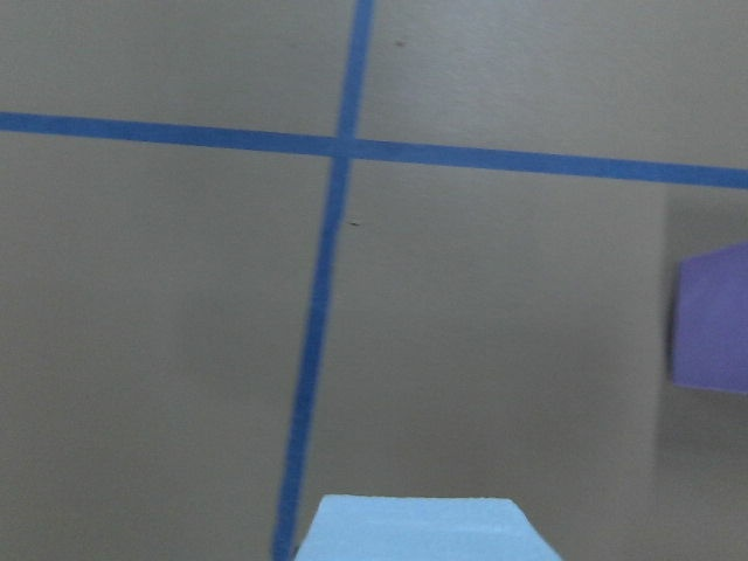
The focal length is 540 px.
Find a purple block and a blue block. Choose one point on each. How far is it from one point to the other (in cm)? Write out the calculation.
Purple block: pixel (710, 350), depth ≈ 21.4 cm
Blue block: pixel (354, 528), depth ≈ 13.1 cm
Gap across the image ≈ 14.2 cm
Depth gap = 21.4 - 13.1 = 8.3 cm
Distance = sqrt(gap across the image^2 + depth gap^2) = sqrt(14.2^2 + 8.3^2) = 16.4 cm
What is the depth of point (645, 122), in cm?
26.6
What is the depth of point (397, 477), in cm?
24.8
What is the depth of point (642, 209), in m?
0.260
